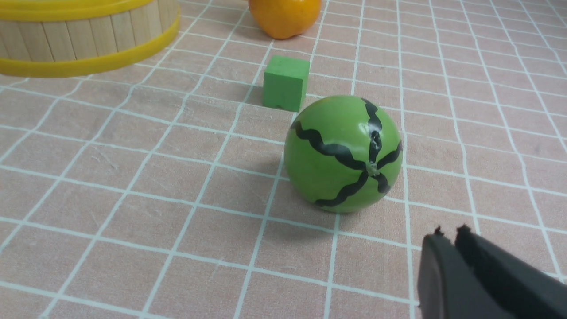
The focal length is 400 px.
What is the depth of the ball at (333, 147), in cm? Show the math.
Physical span ~ 7.3 cm
Opposite edges: (292, 123), (393, 184)
Span in the image = sqrt((393 - 292)**2 + (184 - 123)**2) = 118 px
Depth = focal length * physical span / span in the image = 400 * 7.3 / 118 = 24.7 cm
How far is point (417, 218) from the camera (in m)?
0.281
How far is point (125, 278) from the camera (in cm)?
22.9
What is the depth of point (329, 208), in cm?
25.5
